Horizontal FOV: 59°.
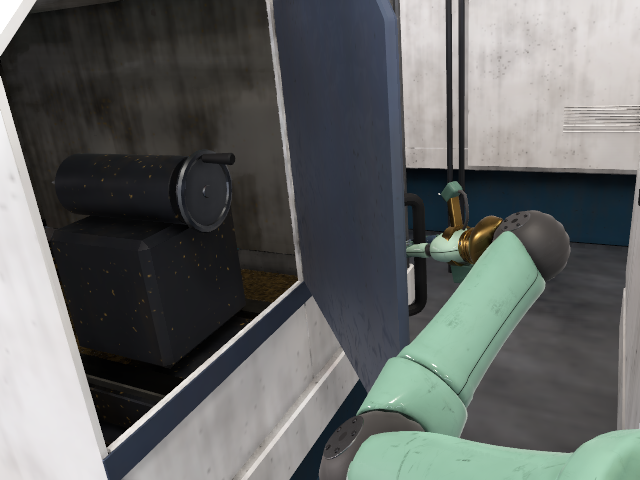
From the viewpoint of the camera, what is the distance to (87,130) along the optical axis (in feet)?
7.289

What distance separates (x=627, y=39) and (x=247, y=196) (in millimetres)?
2048

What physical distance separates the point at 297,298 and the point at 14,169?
664mm

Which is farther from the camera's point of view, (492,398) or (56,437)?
(492,398)

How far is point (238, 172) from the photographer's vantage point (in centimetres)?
196.3

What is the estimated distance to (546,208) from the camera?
10.965 feet

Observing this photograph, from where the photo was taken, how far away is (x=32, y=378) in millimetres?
738

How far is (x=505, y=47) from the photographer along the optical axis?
296.1 cm

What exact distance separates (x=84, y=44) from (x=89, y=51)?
31 mm

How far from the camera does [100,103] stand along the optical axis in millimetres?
2138

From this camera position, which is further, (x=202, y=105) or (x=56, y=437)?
(x=202, y=105)

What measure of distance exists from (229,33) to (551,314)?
187.8 cm

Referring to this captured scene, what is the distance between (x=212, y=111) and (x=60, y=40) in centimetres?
71.0

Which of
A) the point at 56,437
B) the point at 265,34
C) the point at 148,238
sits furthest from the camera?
the point at 265,34

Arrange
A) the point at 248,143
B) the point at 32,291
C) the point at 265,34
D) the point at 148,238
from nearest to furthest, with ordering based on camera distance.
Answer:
the point at 32,291 < the point at 148,238 < the point at 265,34 < the point at 248,143

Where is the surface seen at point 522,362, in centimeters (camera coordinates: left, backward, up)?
(-82.0, -228.0, -49.6)

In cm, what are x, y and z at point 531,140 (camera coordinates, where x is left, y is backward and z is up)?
(-115.4, -307.1, 54.3)

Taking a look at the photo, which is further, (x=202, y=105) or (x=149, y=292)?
(x=202, y=105)

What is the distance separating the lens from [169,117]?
6.603 ft

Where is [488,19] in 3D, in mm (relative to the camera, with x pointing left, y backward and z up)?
(-883, -2949, 1155)

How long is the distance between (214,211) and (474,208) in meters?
2.736

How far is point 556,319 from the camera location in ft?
8.409

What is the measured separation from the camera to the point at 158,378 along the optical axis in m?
1.073
